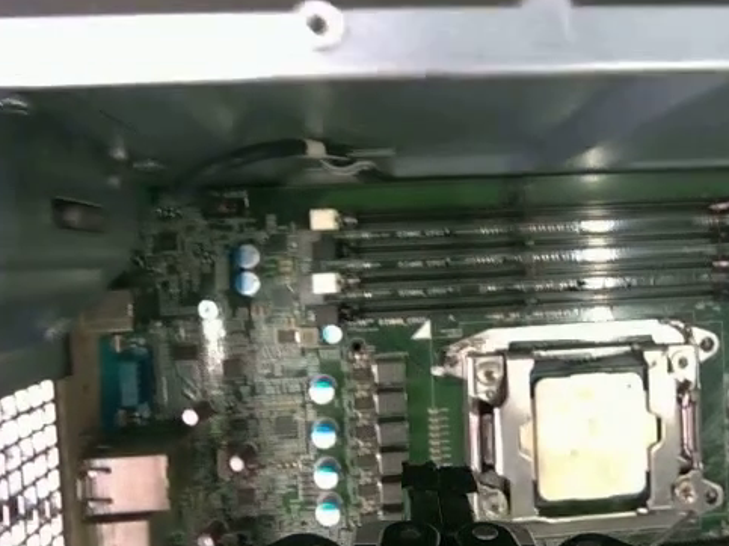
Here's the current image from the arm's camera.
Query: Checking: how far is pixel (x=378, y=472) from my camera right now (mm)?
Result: 213 millimetres
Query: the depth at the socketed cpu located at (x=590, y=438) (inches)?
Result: 8.1 inches
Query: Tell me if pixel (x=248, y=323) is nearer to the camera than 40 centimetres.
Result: Yes
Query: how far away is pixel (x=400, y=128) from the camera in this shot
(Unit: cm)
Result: 15.1 centimetres
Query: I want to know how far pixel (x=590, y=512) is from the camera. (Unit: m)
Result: 0.209 metres
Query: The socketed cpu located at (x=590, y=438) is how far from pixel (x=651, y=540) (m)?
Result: 0.049 metres
